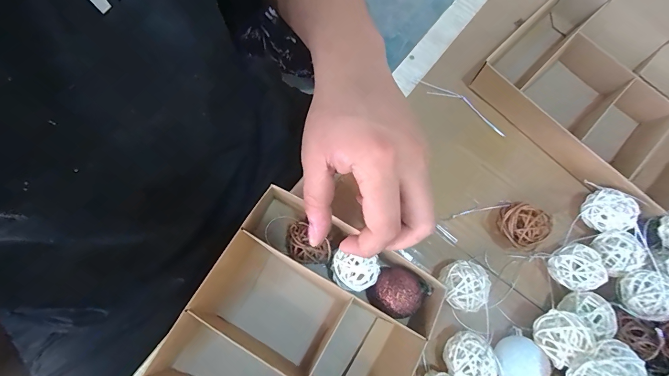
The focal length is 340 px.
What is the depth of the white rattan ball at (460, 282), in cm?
28.4
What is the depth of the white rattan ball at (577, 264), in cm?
29.4
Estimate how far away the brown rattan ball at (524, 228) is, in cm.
30.2
